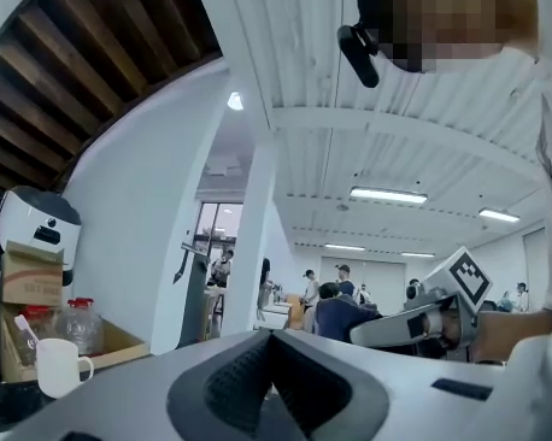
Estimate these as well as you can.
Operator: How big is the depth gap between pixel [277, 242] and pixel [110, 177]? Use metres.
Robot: 3.35 m
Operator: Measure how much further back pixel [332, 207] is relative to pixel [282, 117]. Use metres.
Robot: 1.81 m
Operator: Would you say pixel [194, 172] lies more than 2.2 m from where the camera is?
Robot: nope
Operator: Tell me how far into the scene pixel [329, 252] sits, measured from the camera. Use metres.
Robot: 4.30 m
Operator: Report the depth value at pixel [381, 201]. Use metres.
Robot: 3.24 m
